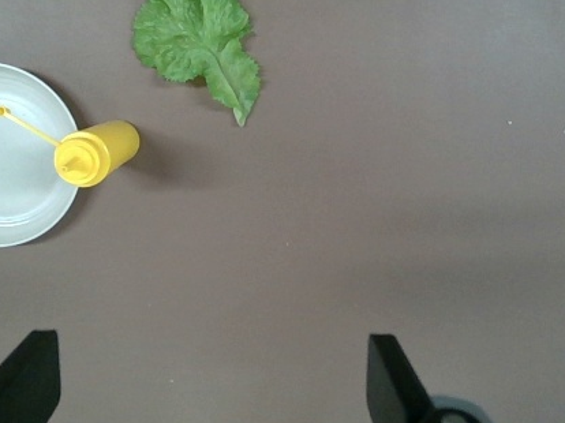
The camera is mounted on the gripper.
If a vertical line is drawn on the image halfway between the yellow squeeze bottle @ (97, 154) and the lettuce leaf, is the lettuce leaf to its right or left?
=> right
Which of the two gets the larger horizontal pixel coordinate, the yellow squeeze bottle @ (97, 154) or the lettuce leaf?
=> the lettuce leaf
